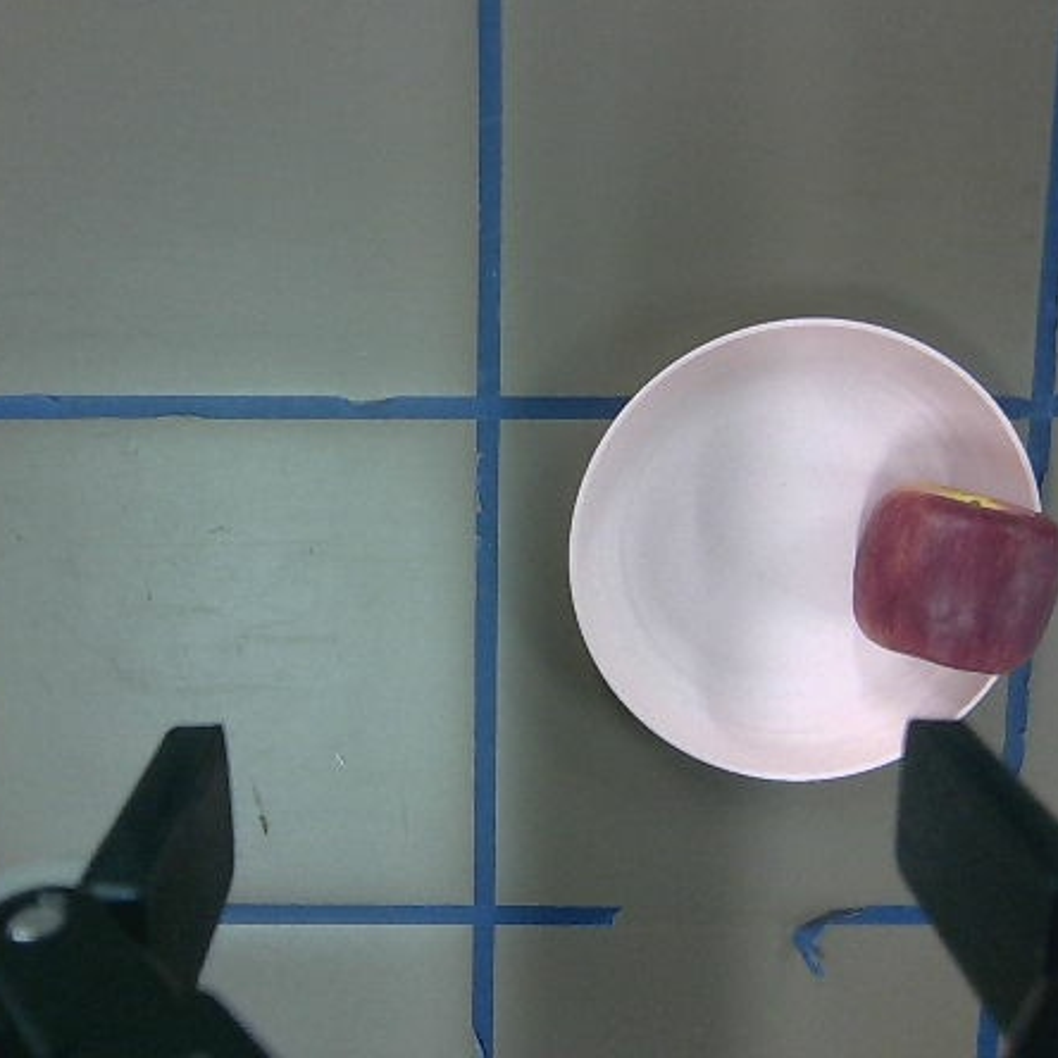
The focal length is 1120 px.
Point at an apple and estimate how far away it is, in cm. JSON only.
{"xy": [956, 568], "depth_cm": 41.6}
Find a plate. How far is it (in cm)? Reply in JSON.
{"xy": [730, 492], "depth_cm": 48.0}
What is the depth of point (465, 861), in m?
0.51
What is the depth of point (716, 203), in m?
0.47
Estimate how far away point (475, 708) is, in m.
0.50
